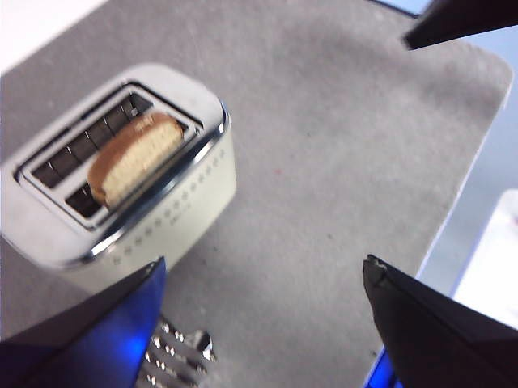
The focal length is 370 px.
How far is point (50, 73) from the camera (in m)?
0.675
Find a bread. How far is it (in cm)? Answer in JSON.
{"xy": [133, 155], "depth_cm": 33.0}
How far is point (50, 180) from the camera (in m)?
0.389
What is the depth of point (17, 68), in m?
0.680
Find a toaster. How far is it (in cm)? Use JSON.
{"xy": [182, 208], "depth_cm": 41.4}
